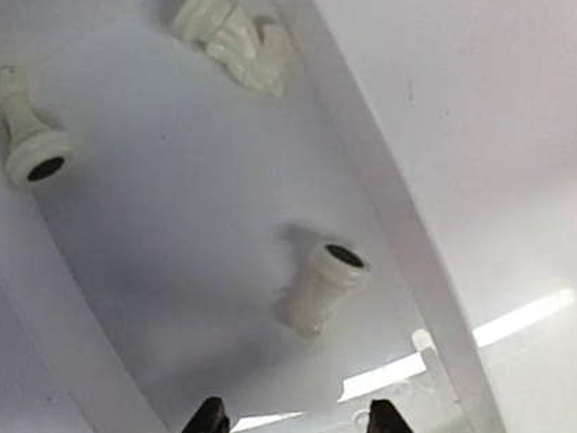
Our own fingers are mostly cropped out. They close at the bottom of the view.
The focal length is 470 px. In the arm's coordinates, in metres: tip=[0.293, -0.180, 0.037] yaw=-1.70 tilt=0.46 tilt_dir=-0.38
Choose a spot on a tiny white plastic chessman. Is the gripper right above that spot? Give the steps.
Tiny white plastic chessman: pixel (39, 151)
Going straight down, the gripper lands at: (288, 379)
Gap right in the picture ≈ -0.059 m
Gap up in the picture ≈ 0.059 m
Picture right, in the arm's axes = (cos(yaw), sin(yaw)) = (cos(-1.70), sin(-1.70)) = (-0.129, -0.992)
Picture up, in the arm's axes = (-sin(yaw), cos(yaw)) = (0.992, -0.129)
Move = gap right · picture right + gap up · picture up = -0.059 · (-0.129, -0.992) + 0.059 · (0.992, -0.129) = (0.066, 0.051) m
Goal = tip + move = (0.293, -0.180) + (0.066, 0.051) = (0.359, -0.129) m
Distance to move = √(0.066² + 0.051²) = 0.083 m
Lined up (within 0.02 m)? 0.083 ≥ 0.02, so no
